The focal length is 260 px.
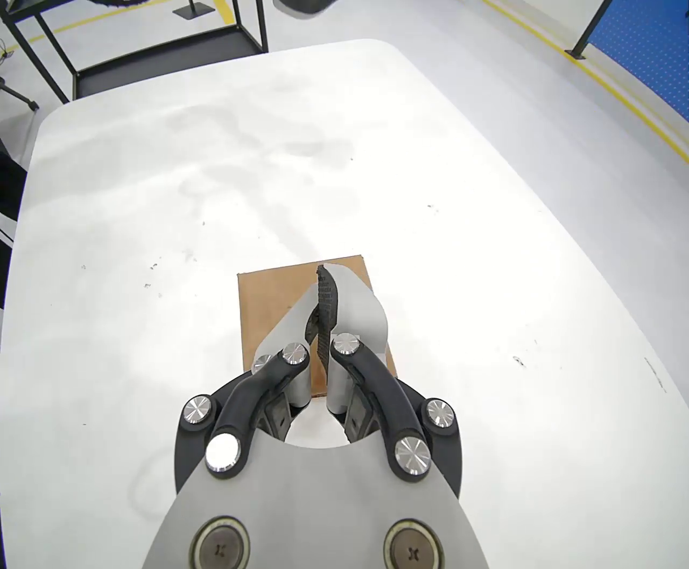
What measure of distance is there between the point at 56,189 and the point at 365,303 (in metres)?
0.42

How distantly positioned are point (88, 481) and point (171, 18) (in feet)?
9.88

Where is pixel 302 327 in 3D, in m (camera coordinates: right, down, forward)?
(-0.010, 0.019, 0.100)

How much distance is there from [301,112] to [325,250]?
23.0 centimetres

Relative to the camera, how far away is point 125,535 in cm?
16.9

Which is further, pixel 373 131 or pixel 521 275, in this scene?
pixel 373 131

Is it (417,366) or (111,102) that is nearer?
(417,366)

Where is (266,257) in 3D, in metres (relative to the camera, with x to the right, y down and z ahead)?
(-0.061, -0.021, 0.262)

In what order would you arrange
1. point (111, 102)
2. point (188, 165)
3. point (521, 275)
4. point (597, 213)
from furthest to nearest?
point (597, 213) > point (111, 102) > point (188, 165) > point (521, 275)

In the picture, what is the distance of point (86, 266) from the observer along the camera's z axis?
258mm

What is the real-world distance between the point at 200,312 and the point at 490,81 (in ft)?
7.51

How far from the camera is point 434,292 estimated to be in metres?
0.25

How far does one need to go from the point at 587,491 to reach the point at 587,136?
2.13 meters

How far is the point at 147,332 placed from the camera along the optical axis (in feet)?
0.76

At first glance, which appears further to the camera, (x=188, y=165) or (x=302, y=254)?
(x=188, y=165)

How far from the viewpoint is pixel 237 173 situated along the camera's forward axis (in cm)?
31.2

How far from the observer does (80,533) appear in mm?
167

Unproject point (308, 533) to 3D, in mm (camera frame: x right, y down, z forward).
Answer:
(-3, 48, 48)

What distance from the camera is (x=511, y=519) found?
0.564 feet

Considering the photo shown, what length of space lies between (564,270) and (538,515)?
0.735 ft

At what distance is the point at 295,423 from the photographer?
201mm

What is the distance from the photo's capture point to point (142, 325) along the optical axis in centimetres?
23.3

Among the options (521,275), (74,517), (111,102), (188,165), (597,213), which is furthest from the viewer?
(597,213)
